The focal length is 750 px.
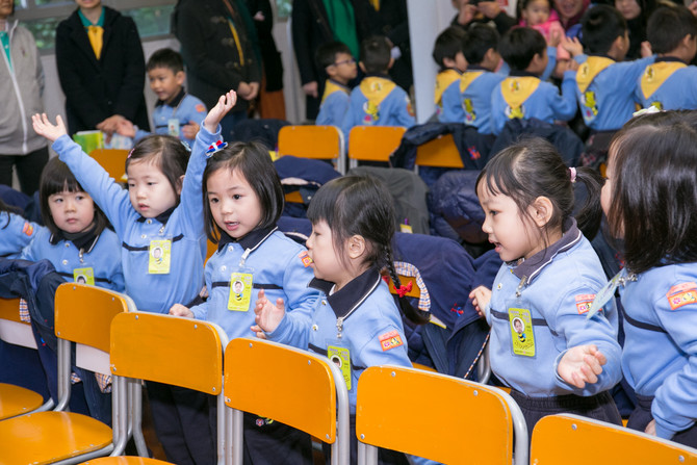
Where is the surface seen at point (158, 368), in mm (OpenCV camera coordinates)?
(-550, 395, 2188)

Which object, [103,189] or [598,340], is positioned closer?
[598,340]

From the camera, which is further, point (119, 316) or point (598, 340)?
point (119, 316)

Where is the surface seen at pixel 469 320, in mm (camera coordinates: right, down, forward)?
(387, 282, 2408)

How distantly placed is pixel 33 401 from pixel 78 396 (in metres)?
0.23

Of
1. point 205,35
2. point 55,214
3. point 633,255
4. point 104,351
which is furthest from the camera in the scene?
point 205,35

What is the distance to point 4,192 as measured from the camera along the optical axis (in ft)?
12.8

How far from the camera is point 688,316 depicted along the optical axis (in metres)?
1.57

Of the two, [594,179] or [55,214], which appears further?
[55,214]

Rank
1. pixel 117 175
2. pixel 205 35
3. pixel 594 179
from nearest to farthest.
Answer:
1. pixel 594 179
2. pixel 117 175
3. pixel 205 35

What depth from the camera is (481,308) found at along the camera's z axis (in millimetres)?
2072

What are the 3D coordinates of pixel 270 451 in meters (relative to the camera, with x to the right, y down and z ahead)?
(-0.24, 0.69, 2.38)

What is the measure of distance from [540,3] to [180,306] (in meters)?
4.58

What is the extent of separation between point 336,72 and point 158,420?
160 inches

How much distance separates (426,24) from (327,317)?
3899 mm

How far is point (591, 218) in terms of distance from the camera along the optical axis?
2281 millimetres

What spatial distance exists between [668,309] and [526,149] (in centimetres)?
55

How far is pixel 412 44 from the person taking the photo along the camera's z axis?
5.57 metres

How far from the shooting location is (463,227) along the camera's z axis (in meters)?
3.08

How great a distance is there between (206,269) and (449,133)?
2.39 m

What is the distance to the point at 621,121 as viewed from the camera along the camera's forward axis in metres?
4.61

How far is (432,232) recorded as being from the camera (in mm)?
3465

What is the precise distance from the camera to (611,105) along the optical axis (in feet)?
15.2
